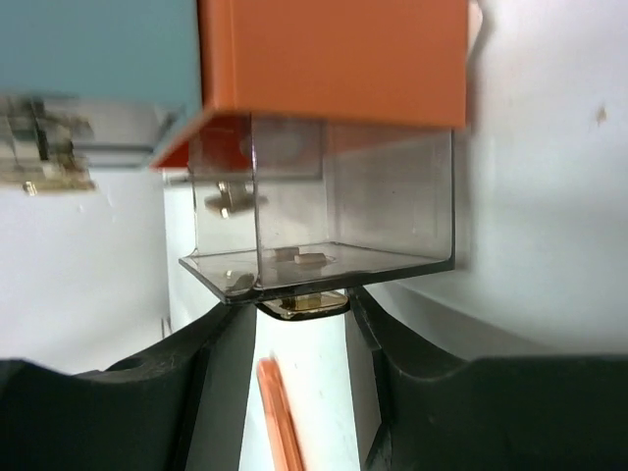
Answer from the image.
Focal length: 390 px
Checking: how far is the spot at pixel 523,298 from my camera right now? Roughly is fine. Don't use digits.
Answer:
Ten centimetres
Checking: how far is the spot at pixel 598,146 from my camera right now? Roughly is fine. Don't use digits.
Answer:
Eight centimetres
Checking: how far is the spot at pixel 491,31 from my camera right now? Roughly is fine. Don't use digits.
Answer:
Ten centimetres
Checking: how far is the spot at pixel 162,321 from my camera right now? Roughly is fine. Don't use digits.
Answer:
Ninety-seven centimetres
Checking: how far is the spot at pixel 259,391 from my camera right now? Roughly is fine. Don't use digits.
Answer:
Thirty centimetres
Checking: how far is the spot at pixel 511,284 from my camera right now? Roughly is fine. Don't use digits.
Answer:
Ten centimetres
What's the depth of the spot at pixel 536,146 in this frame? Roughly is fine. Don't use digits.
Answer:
Nine centimetres
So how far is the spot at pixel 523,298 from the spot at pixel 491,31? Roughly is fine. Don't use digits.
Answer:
Seven centimetres
